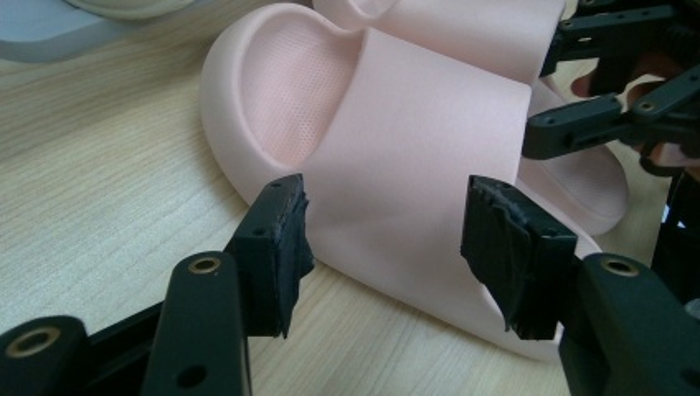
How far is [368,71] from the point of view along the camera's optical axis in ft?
0.515

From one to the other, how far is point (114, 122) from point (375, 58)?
118 millimetres

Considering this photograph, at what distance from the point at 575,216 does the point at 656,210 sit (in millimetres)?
143

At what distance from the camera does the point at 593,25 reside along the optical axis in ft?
0.599

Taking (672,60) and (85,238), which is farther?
(672,60)

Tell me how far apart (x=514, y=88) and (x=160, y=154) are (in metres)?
0.160

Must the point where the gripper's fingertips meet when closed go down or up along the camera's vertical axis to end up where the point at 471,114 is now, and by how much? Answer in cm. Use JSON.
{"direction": "up", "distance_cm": 3.7}

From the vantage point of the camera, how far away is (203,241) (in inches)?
6.02

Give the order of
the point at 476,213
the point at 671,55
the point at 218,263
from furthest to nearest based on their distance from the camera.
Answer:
the point at 671,55, the point at 476,213, the point at 218,263

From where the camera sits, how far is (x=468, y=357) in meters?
0.185

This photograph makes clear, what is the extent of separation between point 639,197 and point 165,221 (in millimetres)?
367

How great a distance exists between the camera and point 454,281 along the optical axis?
153 mm

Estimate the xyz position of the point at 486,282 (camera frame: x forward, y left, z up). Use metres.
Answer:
(0.093, -0.036, -0.022)

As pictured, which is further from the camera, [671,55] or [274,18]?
[671,55]

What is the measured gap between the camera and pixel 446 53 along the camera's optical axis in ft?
0.610

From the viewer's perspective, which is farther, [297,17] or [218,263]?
[297,17]

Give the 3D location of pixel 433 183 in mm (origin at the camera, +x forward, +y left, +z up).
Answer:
(144, -33, 6)

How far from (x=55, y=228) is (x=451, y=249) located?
15.2 centimetres

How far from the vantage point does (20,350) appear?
54 millimetres

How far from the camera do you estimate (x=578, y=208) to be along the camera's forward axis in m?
0.234

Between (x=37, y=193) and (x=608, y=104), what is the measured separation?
23.3 centimetres

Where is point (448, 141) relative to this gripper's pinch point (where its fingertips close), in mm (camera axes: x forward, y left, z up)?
(36, -30, 25)

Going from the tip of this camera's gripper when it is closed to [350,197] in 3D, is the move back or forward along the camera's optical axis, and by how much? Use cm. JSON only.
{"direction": "forward", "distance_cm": 3.6}

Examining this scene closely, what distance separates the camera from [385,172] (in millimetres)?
144

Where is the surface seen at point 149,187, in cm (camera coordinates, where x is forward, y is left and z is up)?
(15.2, 8.5, 0.5)

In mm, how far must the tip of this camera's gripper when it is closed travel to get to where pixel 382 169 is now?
36

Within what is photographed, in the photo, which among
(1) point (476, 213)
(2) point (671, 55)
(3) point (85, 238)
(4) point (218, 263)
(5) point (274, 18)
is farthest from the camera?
(2) point (671, 55)
